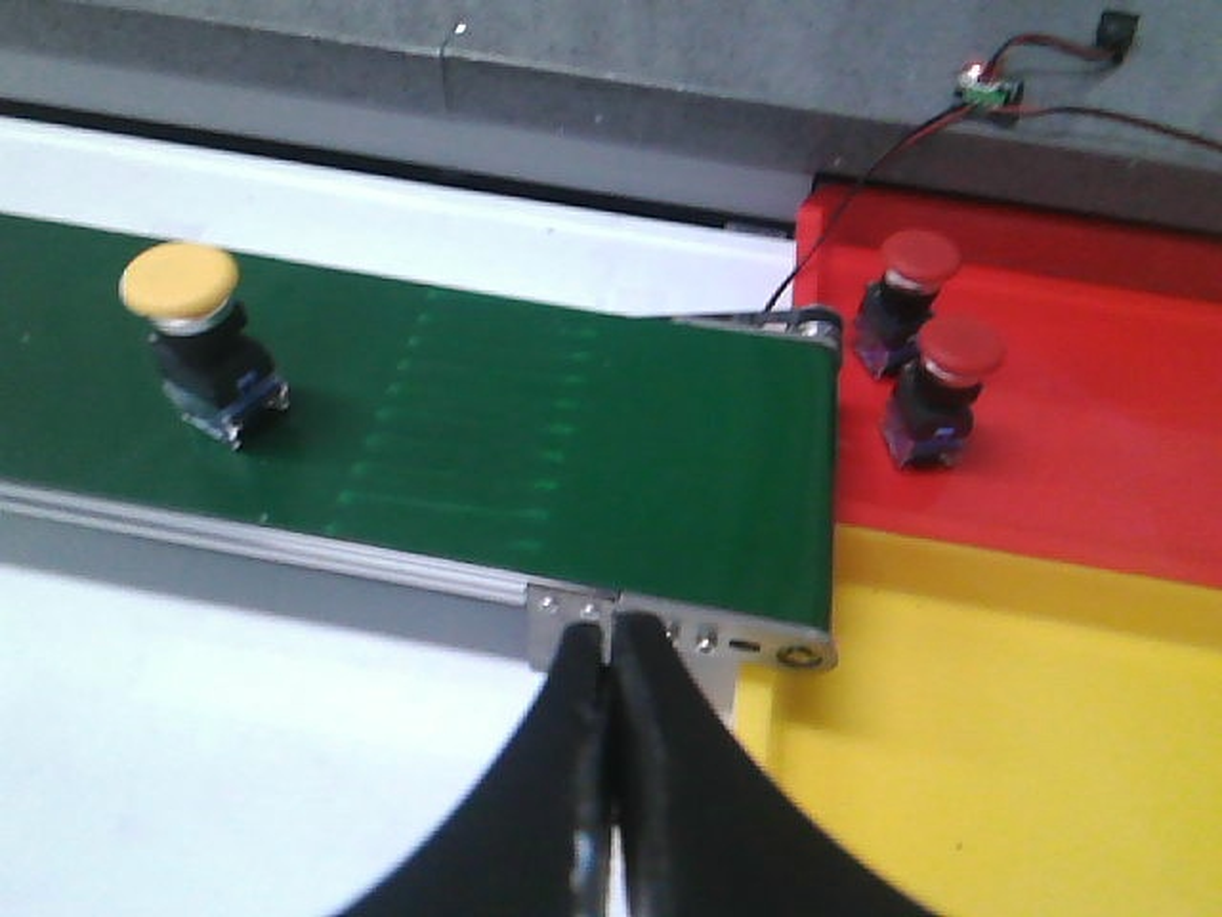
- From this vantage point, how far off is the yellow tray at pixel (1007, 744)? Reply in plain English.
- The yellow tray at pixel (1007, 744) sits about 38.3 cm away.
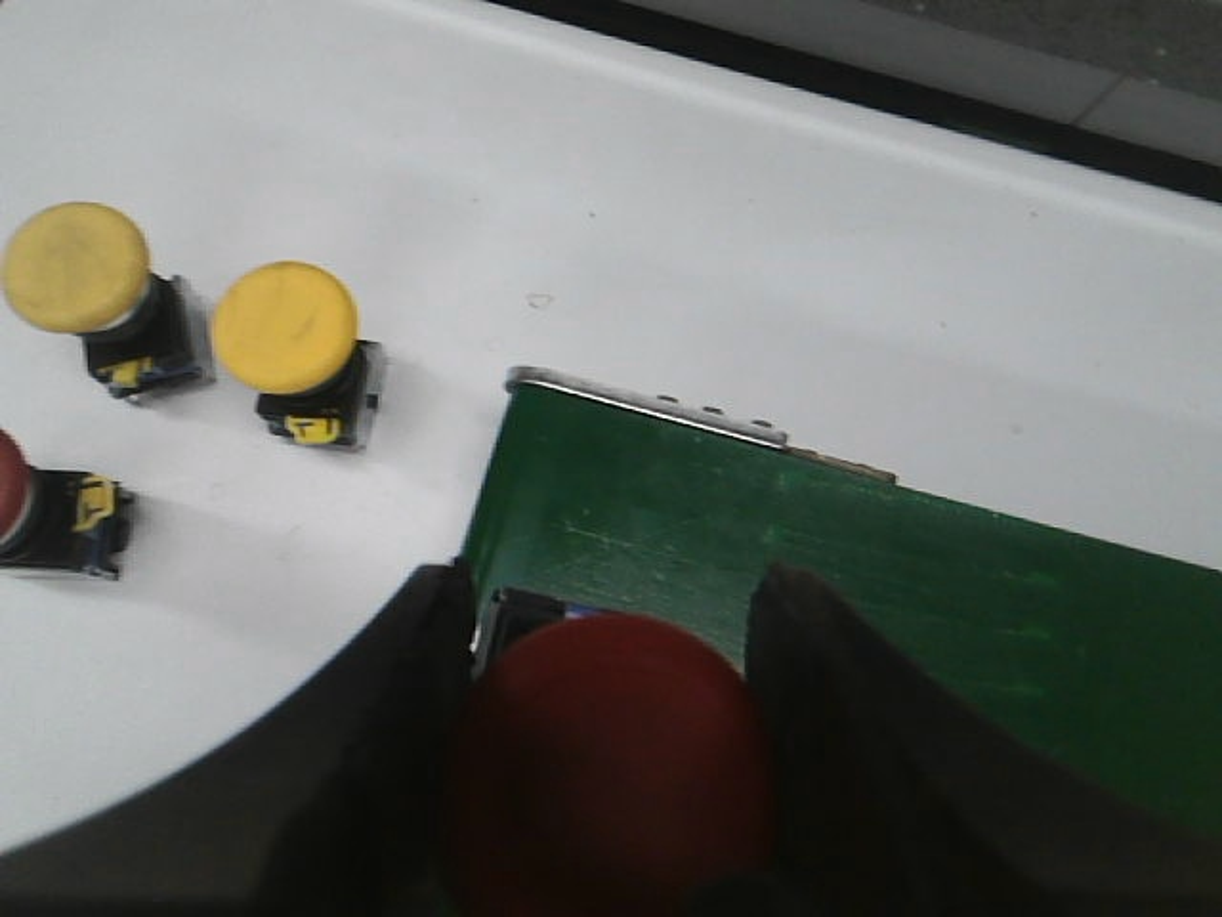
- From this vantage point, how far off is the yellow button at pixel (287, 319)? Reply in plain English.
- The yellow button at pixel (287, 319) sits about 25.6 cm away.
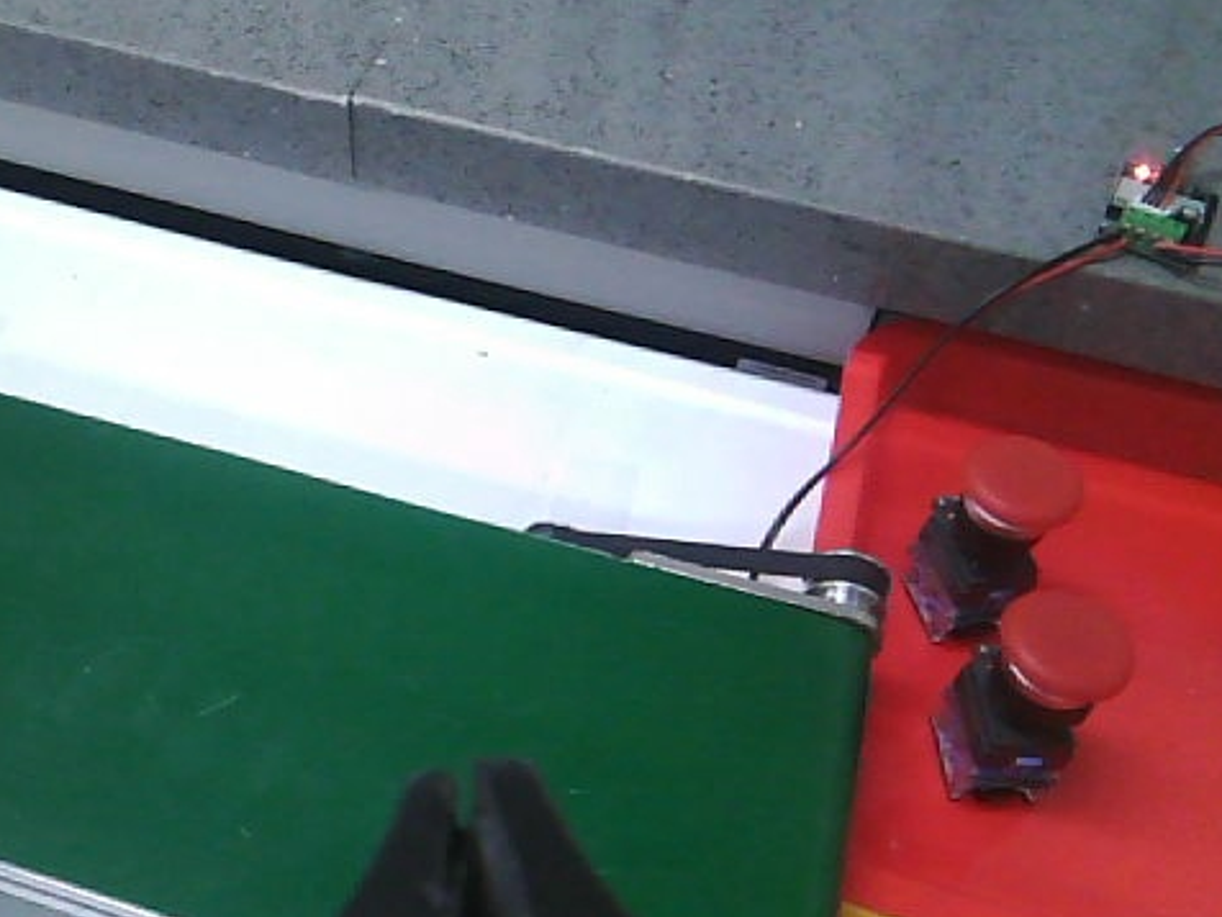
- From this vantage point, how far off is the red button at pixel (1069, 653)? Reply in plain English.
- The red button at pixel (1069, 653) sits about 36.8 cm away.
